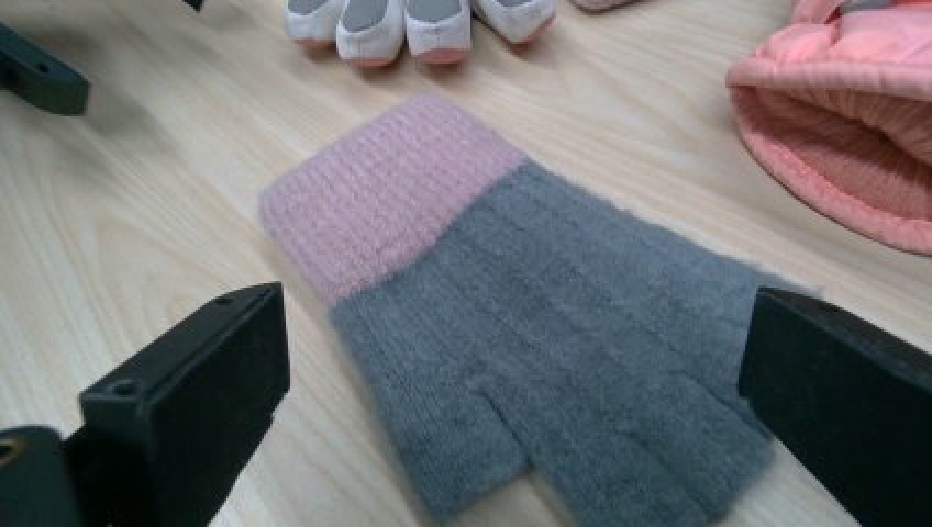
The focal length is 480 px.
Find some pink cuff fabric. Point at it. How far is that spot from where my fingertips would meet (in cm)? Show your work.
Where the fingertips would meet: at (503, 291), depth ≈ 11.2 cm
Pink cuff fabric: at (357, 211), depth ≈ 16.3 cm
Forward = object depth − fingertip depth = 16.3 − 11.2 = 5.1 cm
Right of the fingertips ≈ -4.6 cm
Down from the fingertips ≈ -2.4 cm
Straight-line distance = √(forward² + right² + down²) = √(5.1² + (-4.6)² + (-2.4)²) = 7.3 cm
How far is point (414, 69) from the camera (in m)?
0.22
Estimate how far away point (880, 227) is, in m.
0.15
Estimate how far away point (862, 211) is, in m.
0.15
